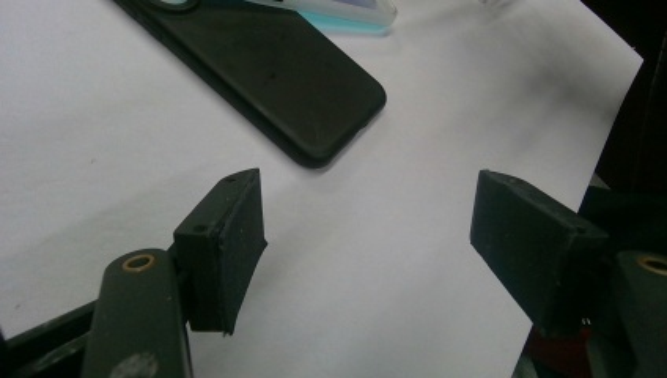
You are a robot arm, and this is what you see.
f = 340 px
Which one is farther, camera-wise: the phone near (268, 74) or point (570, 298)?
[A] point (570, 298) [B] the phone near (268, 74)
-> [B]
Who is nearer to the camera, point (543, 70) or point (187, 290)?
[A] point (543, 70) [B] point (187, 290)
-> [B]
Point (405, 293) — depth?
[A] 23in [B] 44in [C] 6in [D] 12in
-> [C]
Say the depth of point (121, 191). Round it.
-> 5in
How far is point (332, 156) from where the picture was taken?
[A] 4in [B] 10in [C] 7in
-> [C]
